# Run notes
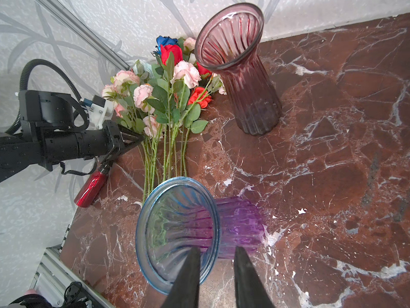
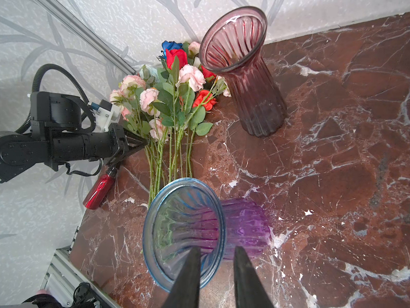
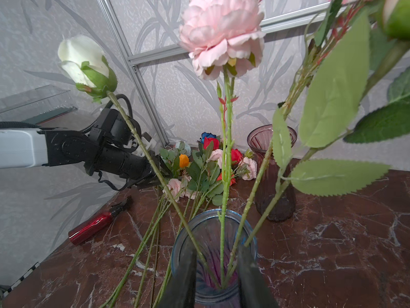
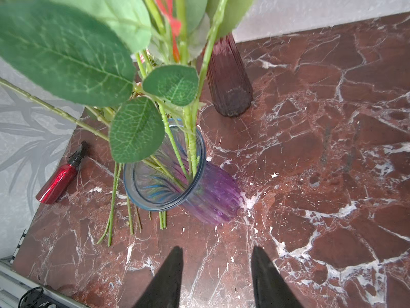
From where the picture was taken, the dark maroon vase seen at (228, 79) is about 14 inches away.
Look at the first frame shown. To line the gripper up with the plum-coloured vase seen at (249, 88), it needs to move 2 inches right.
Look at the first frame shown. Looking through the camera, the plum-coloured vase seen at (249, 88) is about 11 inches away.
